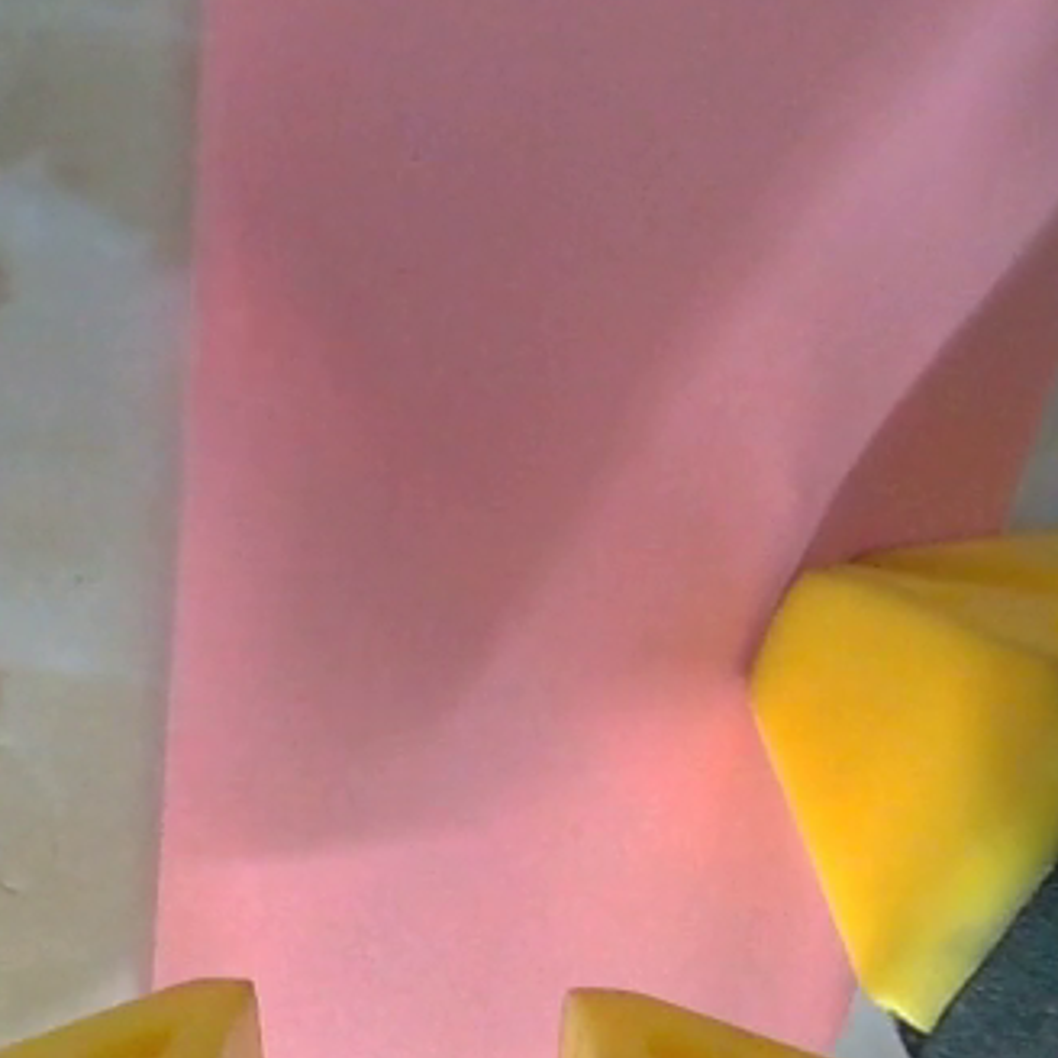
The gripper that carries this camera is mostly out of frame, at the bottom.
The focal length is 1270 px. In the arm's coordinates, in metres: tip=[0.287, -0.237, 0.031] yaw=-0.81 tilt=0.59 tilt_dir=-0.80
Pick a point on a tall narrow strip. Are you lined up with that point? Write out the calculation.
Tall narrow strip: at (617, 288)
Going straight down, the gripper lands at: (295, 914)
Gap right in the image ~ 0.029 m
Gap up in the image ~ 0.050 m
Image right, in the arm's axes = (cos(yaw), sin(yaw)) = (cos(-0.81), sin(-0.81)) = (0.689, -0.724)
Image up, in the arm's axes = (-sin(yaw), cos(yaw)) = (0.724, 0.689)
Move = gap right * image right + gap up * image up = 0.029 * (0.689, -0.724) + 0.050 * (0.724, 0.689) = (0.056, 0.013) m
Goal = tip + move = (0.287, -0.237) + (0.056, 0.013) = (0.343, -0.224) m
Length of the move = sqrt(0.056**2 + 0.013**2) = 0.057 m
Lined up (within 0.02 m)? 0.057 >= 0.02, so no
